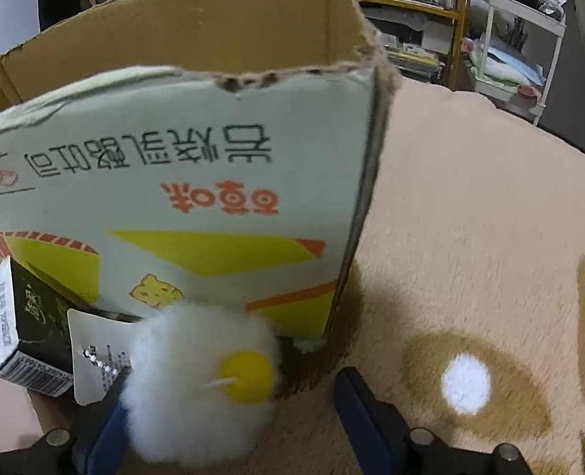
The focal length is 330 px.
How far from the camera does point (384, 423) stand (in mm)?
76

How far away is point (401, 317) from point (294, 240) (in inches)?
3.32

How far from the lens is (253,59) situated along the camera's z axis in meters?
0.170

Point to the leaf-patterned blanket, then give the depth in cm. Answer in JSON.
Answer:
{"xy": [480, 253], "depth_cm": 16.1}

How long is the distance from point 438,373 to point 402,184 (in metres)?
0.115

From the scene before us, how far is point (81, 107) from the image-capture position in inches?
1.82

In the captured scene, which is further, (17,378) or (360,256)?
(360,256)

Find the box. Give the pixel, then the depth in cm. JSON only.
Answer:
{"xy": [162, 188], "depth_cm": 6.5}

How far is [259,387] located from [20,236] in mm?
95

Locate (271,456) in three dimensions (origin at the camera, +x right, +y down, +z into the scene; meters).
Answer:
(-0.005, 0.082, 0.104)

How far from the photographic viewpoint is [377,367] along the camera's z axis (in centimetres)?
12.5

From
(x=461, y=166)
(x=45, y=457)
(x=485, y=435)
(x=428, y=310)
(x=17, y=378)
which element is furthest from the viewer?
(x=461, y=166)

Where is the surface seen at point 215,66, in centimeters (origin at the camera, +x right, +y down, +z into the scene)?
(-4.1, -10.5, 17.4)

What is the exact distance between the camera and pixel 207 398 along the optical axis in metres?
0.079

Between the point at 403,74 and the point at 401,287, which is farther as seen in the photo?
the point at 403,74

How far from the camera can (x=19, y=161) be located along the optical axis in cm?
5.5

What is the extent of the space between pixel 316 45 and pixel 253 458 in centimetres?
20.2

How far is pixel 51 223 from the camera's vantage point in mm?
77

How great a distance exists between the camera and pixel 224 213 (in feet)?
0.236

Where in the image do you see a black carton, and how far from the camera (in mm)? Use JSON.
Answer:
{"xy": [24, 327], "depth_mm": 75}

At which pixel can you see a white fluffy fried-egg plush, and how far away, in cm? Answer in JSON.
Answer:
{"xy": [203, 385], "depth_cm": 7.9}
